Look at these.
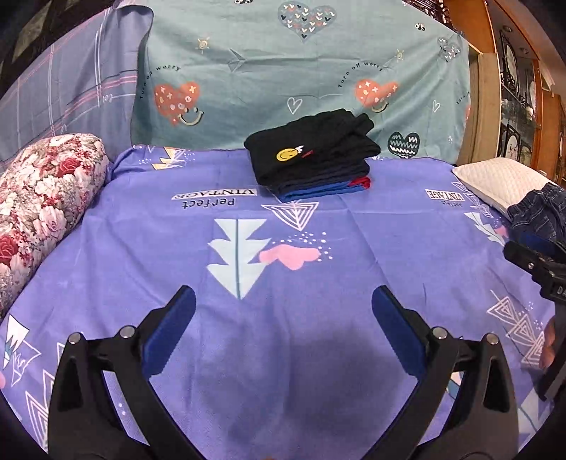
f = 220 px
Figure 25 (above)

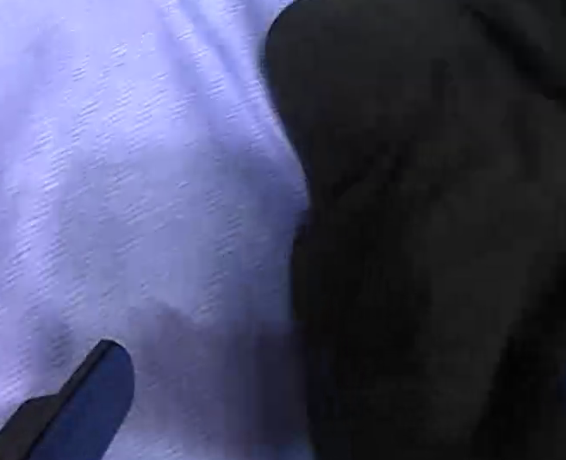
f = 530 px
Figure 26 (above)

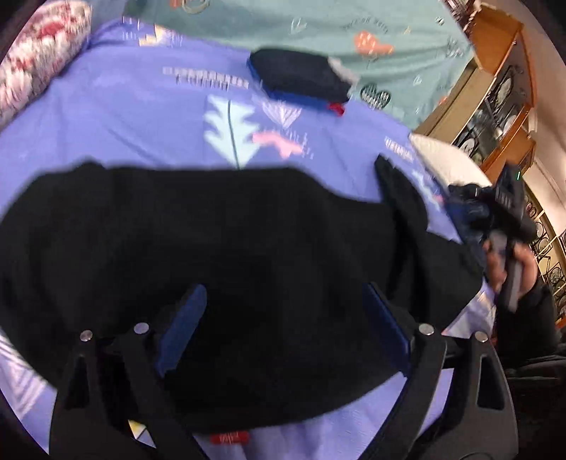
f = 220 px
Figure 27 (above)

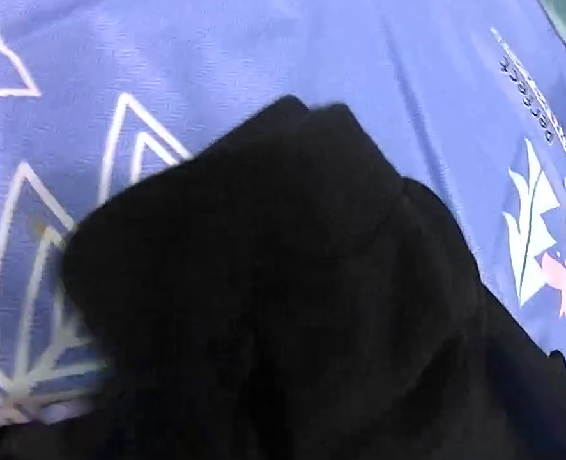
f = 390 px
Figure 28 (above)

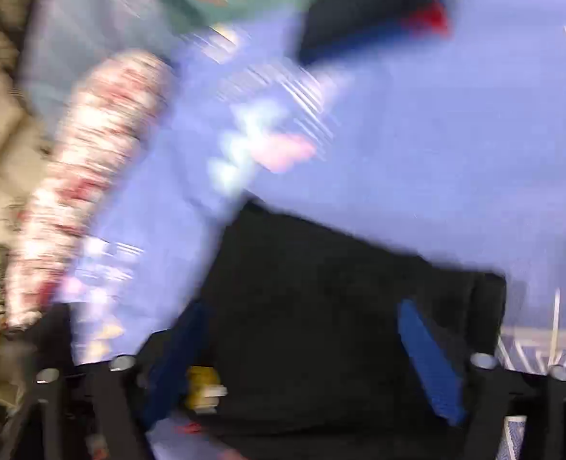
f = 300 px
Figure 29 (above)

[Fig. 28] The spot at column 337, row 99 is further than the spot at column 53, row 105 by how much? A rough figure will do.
8 cm.

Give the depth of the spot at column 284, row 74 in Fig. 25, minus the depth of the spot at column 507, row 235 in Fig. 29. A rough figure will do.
32 cm.

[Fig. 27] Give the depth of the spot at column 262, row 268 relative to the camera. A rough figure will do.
16 cm.

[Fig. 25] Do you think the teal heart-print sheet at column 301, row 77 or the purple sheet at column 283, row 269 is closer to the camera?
The purple sheet.

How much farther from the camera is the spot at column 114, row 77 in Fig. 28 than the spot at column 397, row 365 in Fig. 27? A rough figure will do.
7 cm.

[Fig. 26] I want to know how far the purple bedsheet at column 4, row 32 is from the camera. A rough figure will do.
15 cm.

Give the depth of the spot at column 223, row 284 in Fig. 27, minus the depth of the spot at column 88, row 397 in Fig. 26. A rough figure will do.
5 cm.

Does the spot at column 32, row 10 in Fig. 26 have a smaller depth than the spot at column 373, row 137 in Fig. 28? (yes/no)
Yes.

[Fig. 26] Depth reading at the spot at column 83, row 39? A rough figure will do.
15 cm.

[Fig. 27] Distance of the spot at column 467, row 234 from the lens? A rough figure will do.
48 cm.

